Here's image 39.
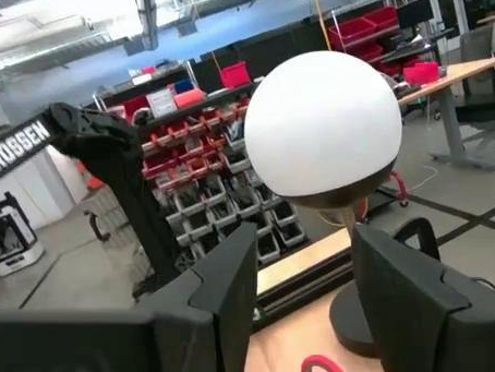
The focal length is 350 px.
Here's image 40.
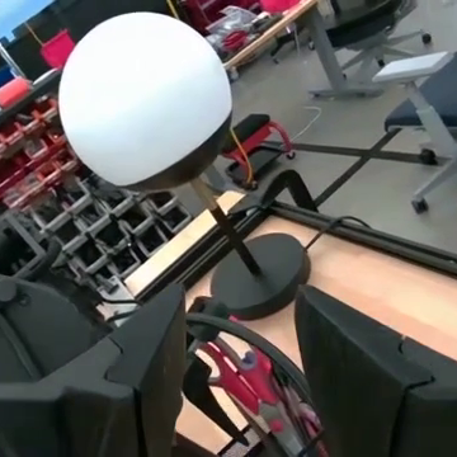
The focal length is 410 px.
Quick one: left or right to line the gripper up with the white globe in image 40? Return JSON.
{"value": "left"}
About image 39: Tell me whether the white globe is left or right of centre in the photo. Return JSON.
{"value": "right"}
